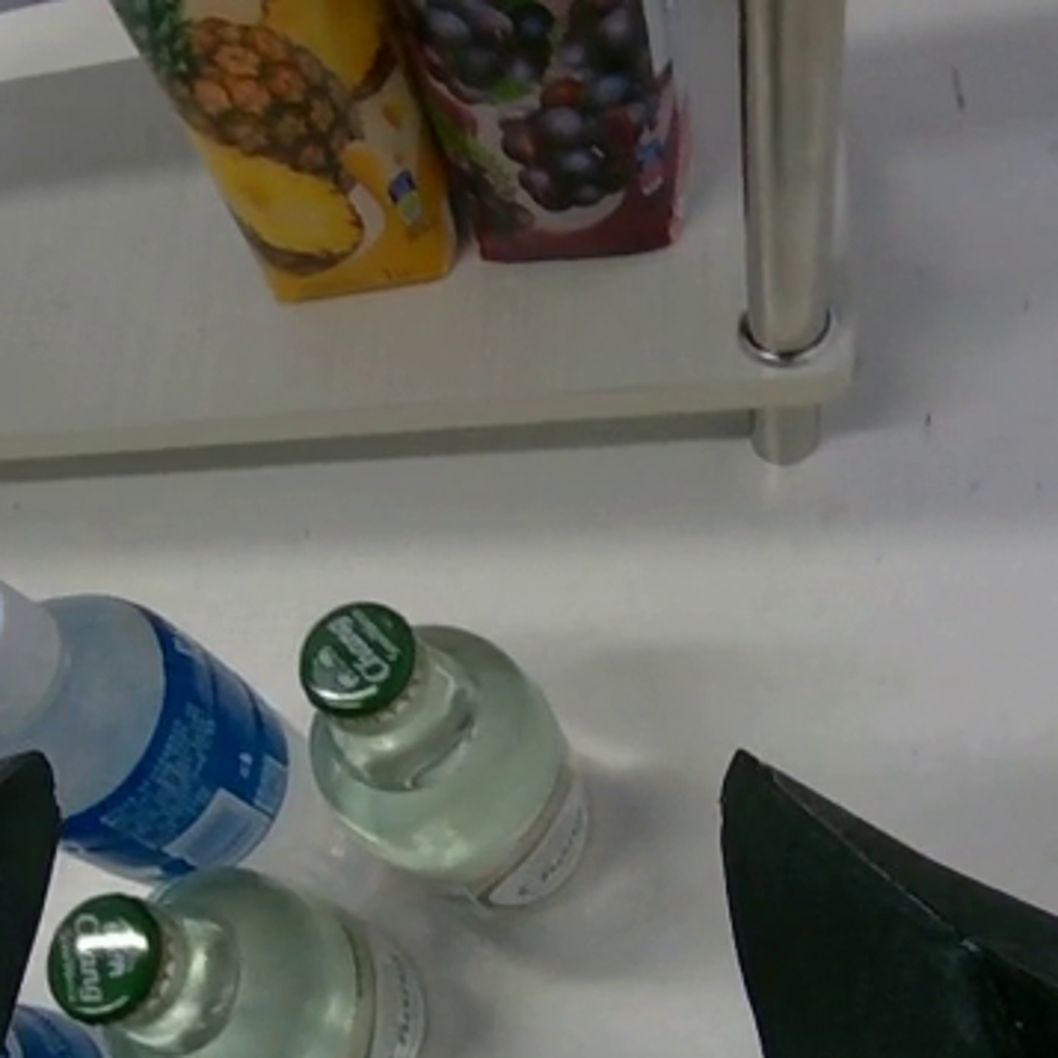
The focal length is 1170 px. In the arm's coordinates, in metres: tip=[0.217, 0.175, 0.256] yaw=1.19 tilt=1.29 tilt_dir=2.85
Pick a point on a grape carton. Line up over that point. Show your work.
Grape carton: pixel (531, 75)
Going straight down, the gripper lands at: (643, 1003)
Error right in the image ≈ 0.005 m (measured parallel to the ground, though from here the point appears left of the landing spot)
Error up in the image ≈ 0.232 m
Image right, in the arm's axes = (cos(yaw), sin(yaw)) = (cos(1.19), sin(1.19)) = (0.372, 0.928)
Image up, in the arm's axes = (-sin(yaw), cos(yaw)) = (-0.928, 0.372)
Move = error right · image right + error up · image up = 0.005 · (0.372, 0.928) + 0.232 · (-0.928, 0.372) = (-0.213, 0.091) m
New position = tip + move = (0.217, 0.175) + (-0.213, 0.091) = (0.004, 0.266) m
Length of the move = √((-0.213)² + 0.091²) = 0.232 m
Lined up already (within 0.02 m)? 0.232 ≥ 0.02, so no
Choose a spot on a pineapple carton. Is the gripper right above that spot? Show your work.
Pineapple carton: pixel (283, 105)
Going straight down, the gripper lands at: (643, 1003)
Error right in the image ≈ -0.069 m
Error up in the image ≈ 0.240 m
Image right, in the arm's axes = (cos(yaw), sin(yaw)) = (cos(1.19), sin(1.19)) = (0.372, 0.928)
Image up, in the arm's axes = (-sin(yaw), cos(yaw)) = (-0.928, 0.372)
Move = error right · image right + error up · image up = -0.069 · (0.372, 0.928) + 0.240 · (-0.928, 0.372) = (-0.248, 0.025) m
New position = tip + move = (0.217, 0.175) + (-0.248, 0.025) = (-0.031, 0.200) m
Length of the move = √((-0.248)² + 0.025²) = 0.249 m
Lined up (within 0.02 m)? 0.249 ≥ 0.02, so no
